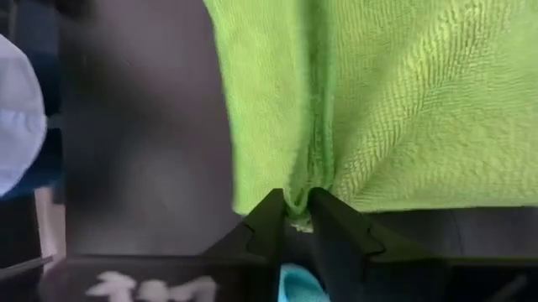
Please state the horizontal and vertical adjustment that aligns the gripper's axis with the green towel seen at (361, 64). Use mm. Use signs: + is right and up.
(36, 50)

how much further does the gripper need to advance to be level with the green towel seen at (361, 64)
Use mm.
50

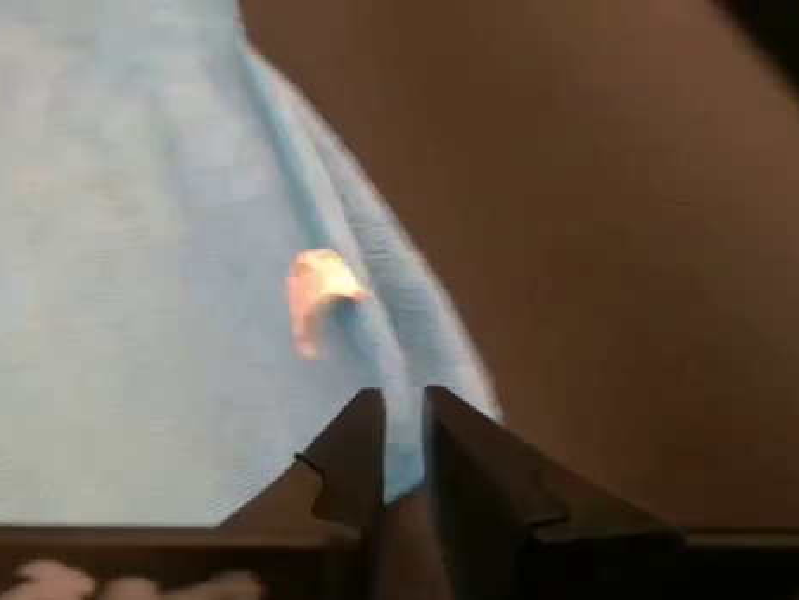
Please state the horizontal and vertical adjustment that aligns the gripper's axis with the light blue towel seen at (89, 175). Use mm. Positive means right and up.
(-112, 30)

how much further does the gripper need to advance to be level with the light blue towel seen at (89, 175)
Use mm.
128

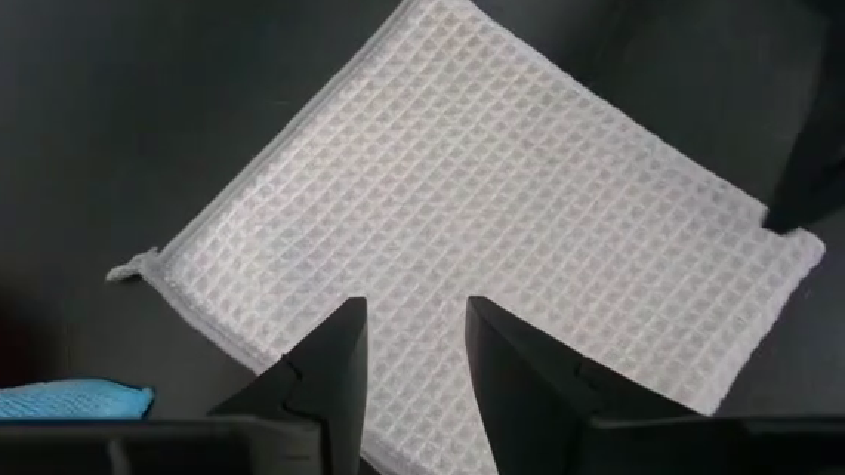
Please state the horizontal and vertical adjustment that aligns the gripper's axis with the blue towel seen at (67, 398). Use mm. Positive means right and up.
(-122, -58)

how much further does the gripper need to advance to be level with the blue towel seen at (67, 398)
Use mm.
45

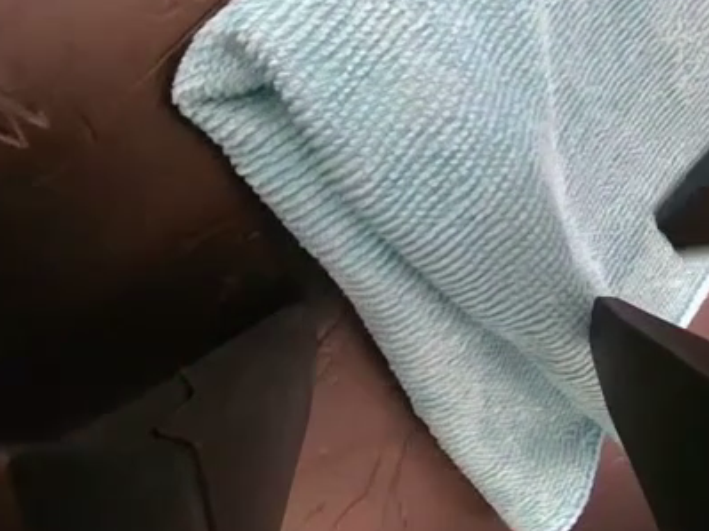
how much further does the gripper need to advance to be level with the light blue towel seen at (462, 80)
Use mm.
5

